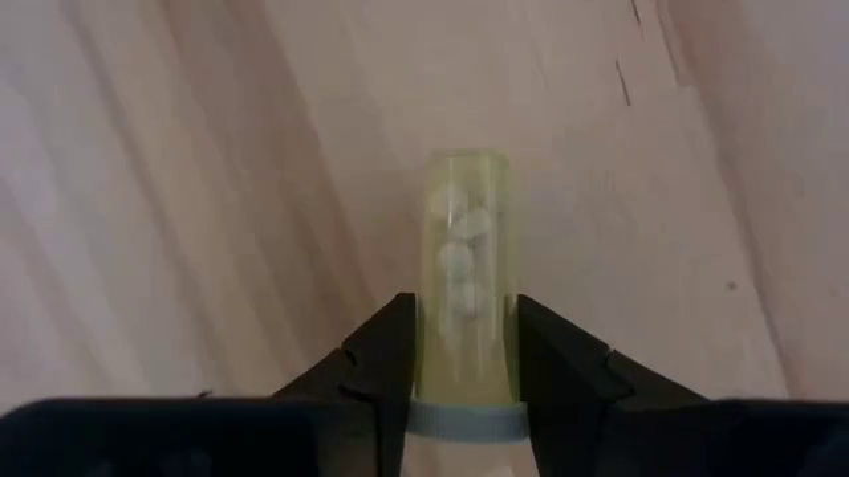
Question: How far apart are the jaw tips and the small bottle at <464, 285>?
Answer: Close to 18 millimeters.

